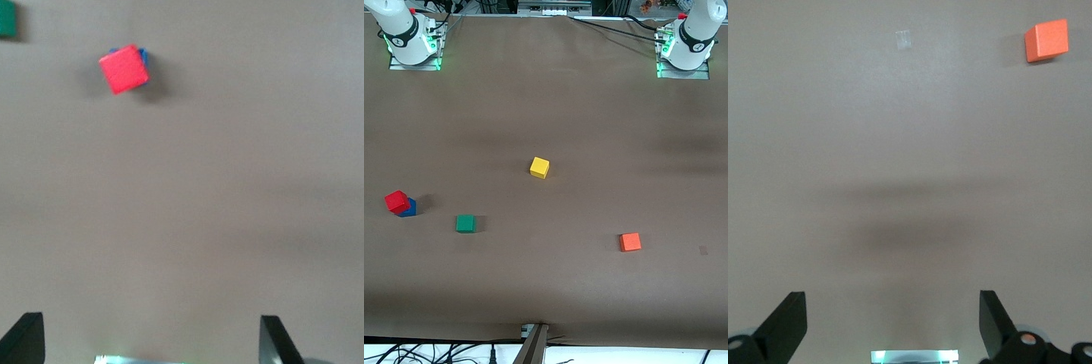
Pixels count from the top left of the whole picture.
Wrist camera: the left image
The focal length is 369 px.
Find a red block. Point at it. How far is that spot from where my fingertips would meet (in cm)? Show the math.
Where the fingertips would meet: at (156, 324), depth ≈ 16.4 cm
Red block: at (124, 70), depth ≈ 47.5 cm
Ahead = object depth - fingertip depth = 47.5 - 16.4 = 31.1 cm
Right of the fingertips ≈ -6.2 cm
Down from the fingertips ≈ -21.6 cm
Distance = sqrt(ahead^2 + right^2 + down^2) = sqrt(31.1^2 + (-6.2)^2 + (-21.6)^2) = 38.4 cm
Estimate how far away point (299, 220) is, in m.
0.631
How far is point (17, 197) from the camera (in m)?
0.620
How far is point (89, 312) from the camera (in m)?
0.687
